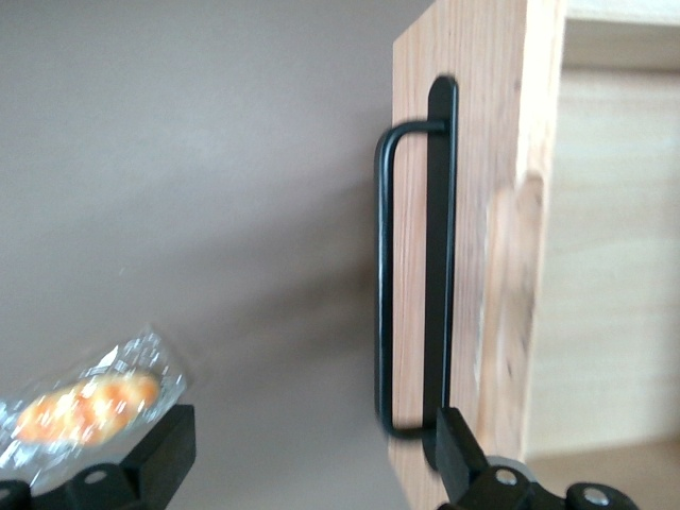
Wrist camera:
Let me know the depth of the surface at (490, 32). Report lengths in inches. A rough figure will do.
The camera is 6in from the surface at (490, 32).

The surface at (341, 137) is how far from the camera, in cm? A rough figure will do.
Roughly 43cm.

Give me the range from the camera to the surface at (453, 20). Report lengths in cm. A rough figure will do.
Roughly 17cm from the viewpoint.

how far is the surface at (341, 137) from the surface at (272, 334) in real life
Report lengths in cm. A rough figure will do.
About 23cm.

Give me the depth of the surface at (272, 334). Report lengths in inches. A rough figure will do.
It's roughly 18in from the lens.

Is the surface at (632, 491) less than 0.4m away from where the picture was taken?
yes

